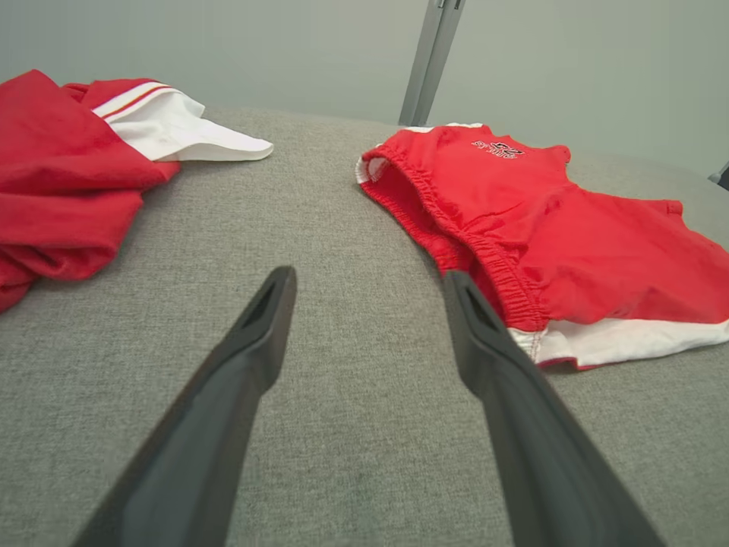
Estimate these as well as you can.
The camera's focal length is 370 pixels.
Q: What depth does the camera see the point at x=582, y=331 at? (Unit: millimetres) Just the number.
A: 227
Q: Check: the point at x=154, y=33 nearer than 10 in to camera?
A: no
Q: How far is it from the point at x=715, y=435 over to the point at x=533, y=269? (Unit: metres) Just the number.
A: 0.146
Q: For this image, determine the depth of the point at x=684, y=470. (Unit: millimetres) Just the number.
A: 196
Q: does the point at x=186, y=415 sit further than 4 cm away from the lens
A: yes
